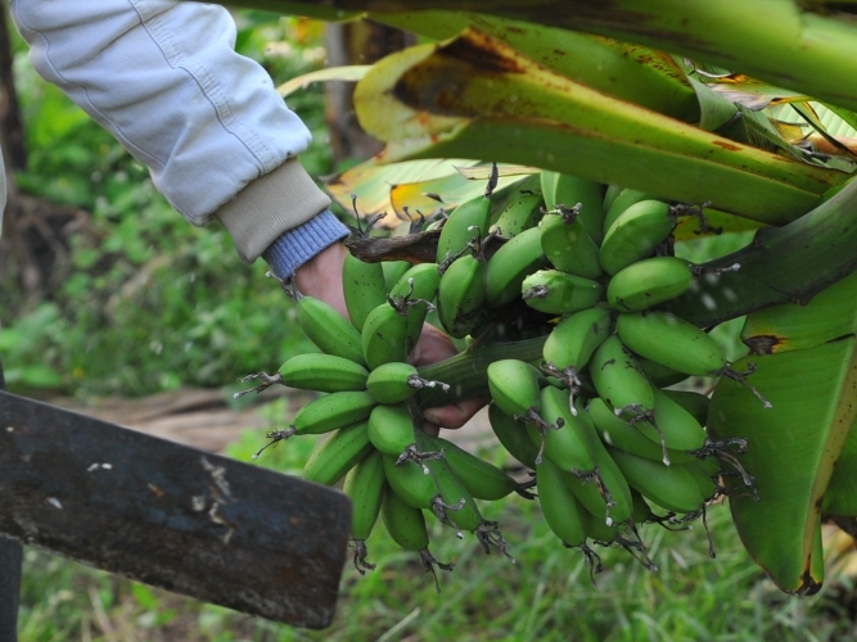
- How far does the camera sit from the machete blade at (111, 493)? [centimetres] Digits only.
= 140.1
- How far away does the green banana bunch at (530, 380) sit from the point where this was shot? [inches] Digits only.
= 57.6
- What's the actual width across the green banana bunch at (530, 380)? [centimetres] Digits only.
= 39.6
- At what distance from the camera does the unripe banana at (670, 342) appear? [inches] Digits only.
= 57.0
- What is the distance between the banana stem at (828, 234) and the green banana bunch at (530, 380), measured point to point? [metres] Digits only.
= 0.279
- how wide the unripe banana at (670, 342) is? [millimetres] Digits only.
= 40
